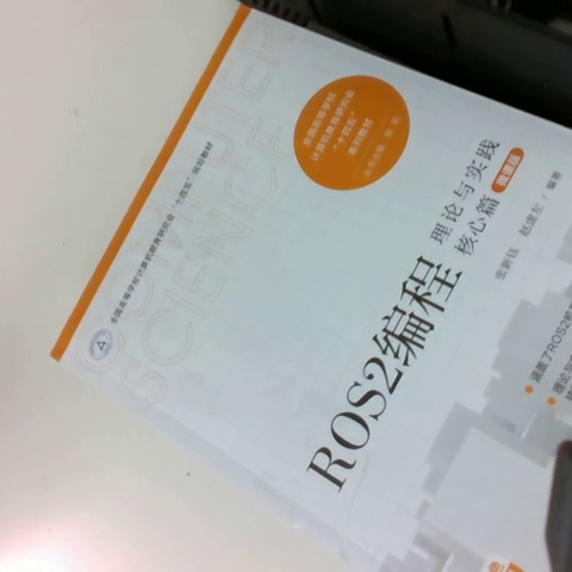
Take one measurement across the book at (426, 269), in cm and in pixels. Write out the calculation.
Physical span: about 20.3 cm
Edge pixels: (323, 542), (491, 102)
Apparent span = sqrt((491 - 323)^2 + (542 - 102)^2) = 471 px
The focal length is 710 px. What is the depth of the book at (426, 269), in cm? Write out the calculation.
Depth = focal length * physical span / apparent span = 710 * 20.3 / 471 = 30.6 cm
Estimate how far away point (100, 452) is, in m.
0.388
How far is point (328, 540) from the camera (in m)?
0.308
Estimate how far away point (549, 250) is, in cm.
29.4
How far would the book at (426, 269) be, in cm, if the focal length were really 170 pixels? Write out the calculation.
Depth = focal length * physical span / apparent span = 170 * 20.3 / 471 = 7.3 cm
